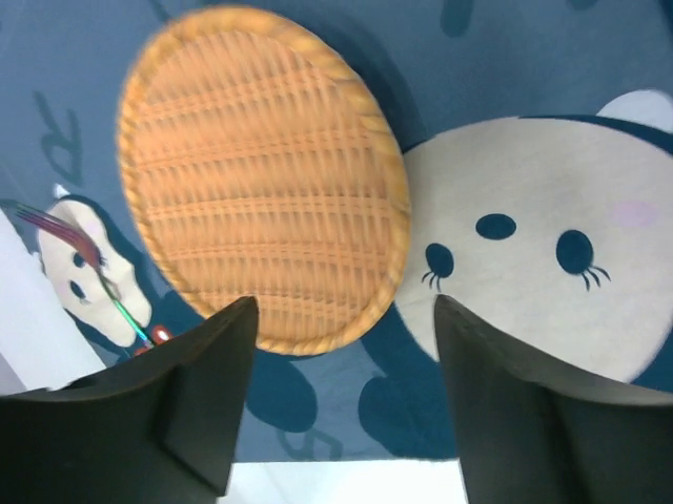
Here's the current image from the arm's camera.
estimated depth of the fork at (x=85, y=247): 33.0cm.
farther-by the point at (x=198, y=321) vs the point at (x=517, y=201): 13.3cm.
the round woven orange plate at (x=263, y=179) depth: 21.4cm.
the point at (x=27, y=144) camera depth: 31.2cm.
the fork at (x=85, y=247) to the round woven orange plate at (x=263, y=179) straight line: 20.6cm.
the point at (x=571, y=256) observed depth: 16.4cm.
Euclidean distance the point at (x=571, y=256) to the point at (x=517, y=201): 3.1cm.
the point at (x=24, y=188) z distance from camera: 34.1cm.
